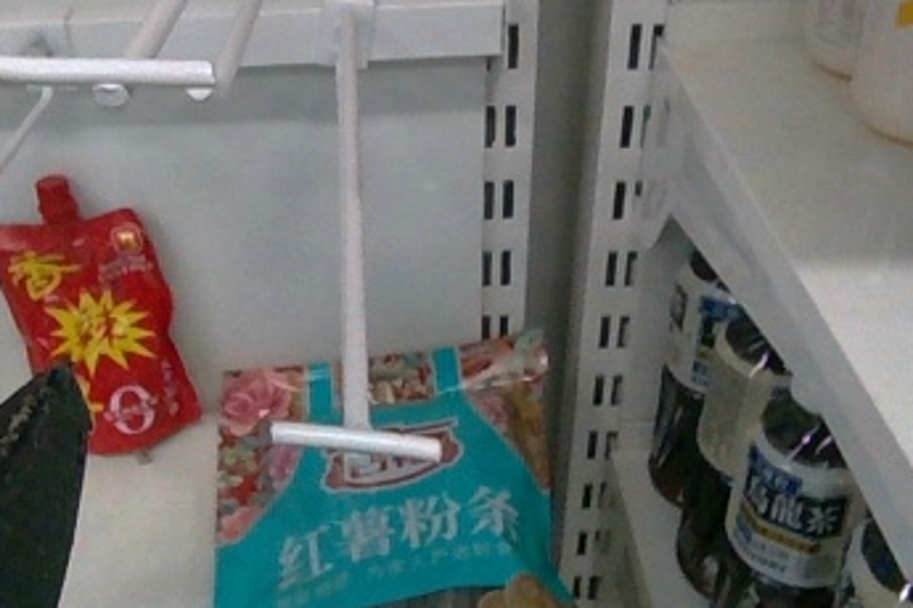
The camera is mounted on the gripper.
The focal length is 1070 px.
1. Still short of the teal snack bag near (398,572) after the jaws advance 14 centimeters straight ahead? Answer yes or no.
yes
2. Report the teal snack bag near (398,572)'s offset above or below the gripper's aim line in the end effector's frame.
down by 35.2 centimeters
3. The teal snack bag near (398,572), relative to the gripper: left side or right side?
left
